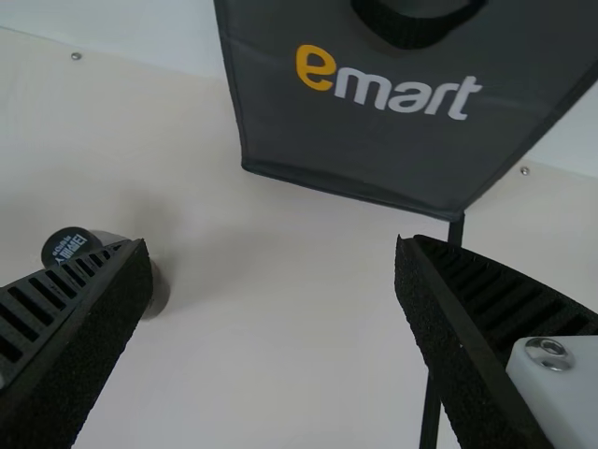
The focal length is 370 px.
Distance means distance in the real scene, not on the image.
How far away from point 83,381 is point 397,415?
38.2 cm

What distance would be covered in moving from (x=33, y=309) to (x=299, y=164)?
0.384 metres

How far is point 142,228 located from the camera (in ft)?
1.498

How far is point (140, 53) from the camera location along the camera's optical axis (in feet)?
1.803

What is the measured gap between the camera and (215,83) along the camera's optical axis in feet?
1.818

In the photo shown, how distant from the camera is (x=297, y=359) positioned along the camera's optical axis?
1.323 feet

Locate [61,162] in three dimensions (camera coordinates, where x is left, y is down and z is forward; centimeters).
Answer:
(32.2, -8.3, 49.0)

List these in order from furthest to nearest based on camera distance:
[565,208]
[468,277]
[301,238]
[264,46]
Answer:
[565,208], [301,238], [264,46], [468,277]

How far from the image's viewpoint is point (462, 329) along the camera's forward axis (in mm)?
75

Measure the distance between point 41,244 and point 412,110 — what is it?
44.9 centimetres

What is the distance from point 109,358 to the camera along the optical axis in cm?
8.9

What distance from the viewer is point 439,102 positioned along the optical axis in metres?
0.297

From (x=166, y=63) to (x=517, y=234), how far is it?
555 millimetres

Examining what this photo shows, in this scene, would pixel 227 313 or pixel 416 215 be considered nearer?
pixel 227 313

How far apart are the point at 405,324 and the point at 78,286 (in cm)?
39.2

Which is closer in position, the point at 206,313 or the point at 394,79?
the point at 394,79

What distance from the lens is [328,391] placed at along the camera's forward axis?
15.43 inches

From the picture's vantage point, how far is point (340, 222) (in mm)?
472

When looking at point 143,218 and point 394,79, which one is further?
point 143,218

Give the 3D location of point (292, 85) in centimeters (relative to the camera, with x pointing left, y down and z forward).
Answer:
(0.6, -12.4, 32.7)

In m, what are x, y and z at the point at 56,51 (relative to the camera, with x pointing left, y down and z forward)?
(0.380, -0.269, 0.567)

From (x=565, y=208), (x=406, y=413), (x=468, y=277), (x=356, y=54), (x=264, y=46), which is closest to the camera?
(x=468, y=277)

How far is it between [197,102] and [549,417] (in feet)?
1.834
